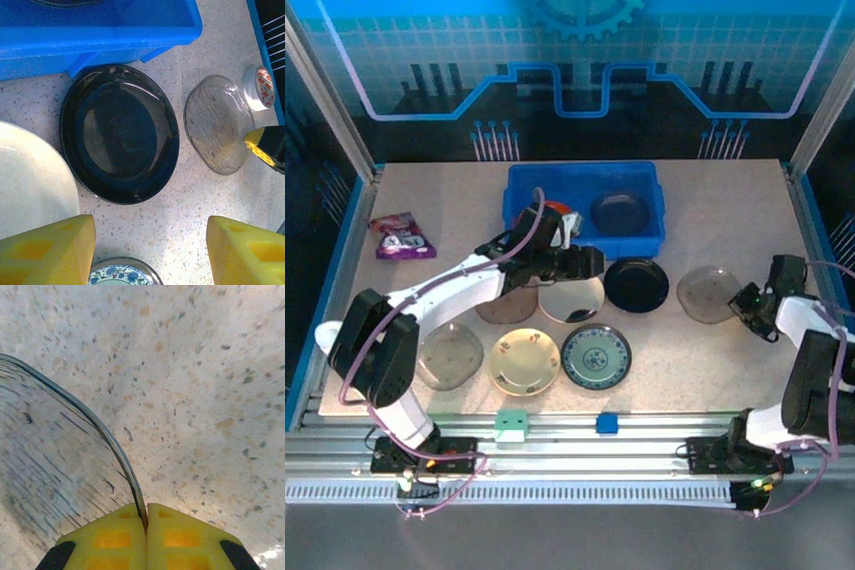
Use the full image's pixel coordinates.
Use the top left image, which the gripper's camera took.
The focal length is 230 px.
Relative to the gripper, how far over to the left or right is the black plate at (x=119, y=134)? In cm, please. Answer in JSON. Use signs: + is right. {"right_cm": -3.6}
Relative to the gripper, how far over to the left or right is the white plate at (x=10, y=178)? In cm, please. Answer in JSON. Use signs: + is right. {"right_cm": -11.6}
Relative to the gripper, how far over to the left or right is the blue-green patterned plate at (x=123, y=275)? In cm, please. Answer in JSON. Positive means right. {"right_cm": -2.7}
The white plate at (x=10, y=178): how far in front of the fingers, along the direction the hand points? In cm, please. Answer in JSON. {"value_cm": 8.6}
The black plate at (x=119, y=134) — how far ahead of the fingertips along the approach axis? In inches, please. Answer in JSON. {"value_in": 6.5}
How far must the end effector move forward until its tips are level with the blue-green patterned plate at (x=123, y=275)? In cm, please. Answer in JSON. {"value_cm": 8.2}
